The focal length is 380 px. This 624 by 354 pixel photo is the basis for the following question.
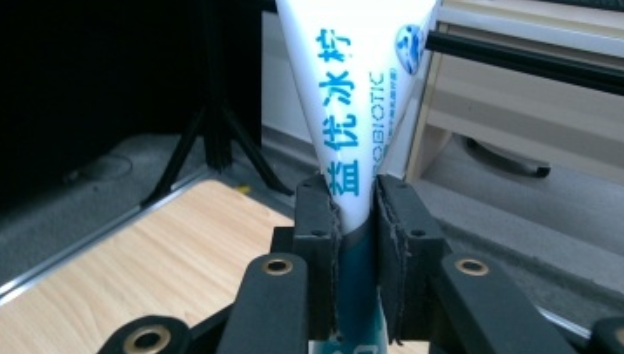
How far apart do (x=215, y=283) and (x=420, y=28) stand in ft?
1.281

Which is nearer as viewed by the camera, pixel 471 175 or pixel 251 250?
pixel 251 250

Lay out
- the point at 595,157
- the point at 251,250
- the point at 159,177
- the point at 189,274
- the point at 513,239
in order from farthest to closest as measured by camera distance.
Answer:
the point at 159,177 → the point at 513,239 → the point at 595,157 → the point at 251,250 → the point at 189,274

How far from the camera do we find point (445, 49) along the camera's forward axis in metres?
0.890

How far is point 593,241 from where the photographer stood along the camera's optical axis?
132.5 centimetres

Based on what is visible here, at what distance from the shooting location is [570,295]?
3.732 ft

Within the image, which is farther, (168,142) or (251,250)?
(168,142)

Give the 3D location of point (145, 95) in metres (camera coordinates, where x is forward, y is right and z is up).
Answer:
(1.500, -0.653, 0.322)

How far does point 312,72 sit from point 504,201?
159.3 cm

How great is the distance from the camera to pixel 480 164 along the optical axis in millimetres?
1687

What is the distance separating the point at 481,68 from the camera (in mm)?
1153

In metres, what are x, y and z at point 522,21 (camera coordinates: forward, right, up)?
(1.024, 0.574, 0.423)

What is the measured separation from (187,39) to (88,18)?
397 millimetres

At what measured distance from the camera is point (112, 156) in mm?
1620

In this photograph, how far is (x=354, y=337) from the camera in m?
0.095

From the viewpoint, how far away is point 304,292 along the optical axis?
6.4 centimetres

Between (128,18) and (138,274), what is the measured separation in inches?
46.46

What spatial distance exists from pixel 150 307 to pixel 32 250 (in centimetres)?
107.0

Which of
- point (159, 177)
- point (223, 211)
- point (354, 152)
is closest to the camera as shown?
point (354, 152)

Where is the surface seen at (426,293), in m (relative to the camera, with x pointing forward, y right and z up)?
(0.076, 0.023, -0.024)

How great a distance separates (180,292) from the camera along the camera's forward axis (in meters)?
0.412

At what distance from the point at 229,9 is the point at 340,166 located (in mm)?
1386

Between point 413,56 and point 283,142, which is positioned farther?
point 283,142
